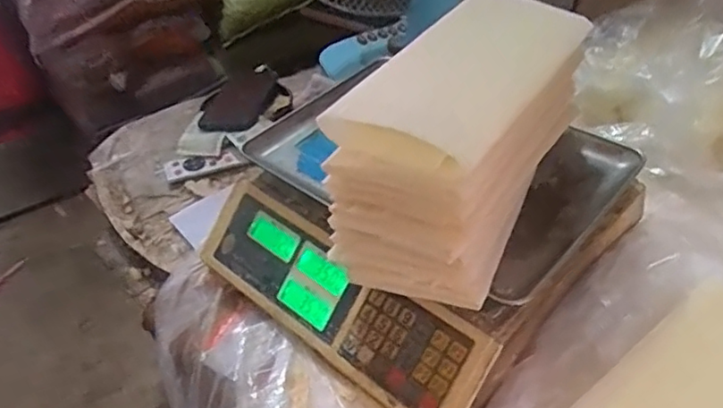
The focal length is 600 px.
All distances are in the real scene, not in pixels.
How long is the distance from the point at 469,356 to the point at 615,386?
142mm

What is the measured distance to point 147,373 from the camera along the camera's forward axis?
1126 millimetres

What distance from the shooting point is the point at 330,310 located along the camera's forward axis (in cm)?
54.5

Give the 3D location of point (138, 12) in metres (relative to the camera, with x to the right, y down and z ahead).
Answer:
(-0.572, -0.489, 1.631)

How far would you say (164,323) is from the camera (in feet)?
2.097

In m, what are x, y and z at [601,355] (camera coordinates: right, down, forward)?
(0.205, 0.129, 0.491)

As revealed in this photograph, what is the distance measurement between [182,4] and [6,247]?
2.461 feet

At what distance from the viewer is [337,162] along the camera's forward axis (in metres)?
0.448

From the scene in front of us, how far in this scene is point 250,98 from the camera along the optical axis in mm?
930

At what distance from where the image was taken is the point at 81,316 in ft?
4.069

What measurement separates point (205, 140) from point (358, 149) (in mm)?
461

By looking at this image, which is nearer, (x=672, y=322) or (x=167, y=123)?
(x=672, y=322)

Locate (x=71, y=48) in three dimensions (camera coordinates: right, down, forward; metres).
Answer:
(-0.735, -0.389, 1.604)

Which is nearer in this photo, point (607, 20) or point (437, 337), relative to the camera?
point (437, 337)

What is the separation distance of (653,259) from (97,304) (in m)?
1.088

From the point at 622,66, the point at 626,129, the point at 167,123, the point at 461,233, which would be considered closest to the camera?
the point at 461,233

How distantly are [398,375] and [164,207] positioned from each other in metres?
0.429

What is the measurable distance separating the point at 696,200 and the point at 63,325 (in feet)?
3.836

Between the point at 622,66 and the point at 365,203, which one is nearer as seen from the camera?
the point at 365,203

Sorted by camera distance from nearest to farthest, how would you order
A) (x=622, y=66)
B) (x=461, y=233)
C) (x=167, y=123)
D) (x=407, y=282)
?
(x=461, y=233) < (x=407, y=282) < (x=622, y=66) < (x=167, y=123)

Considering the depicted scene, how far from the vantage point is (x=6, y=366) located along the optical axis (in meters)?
1.190

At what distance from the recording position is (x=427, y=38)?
1.649 ft

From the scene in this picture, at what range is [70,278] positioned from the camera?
1316 millimetres
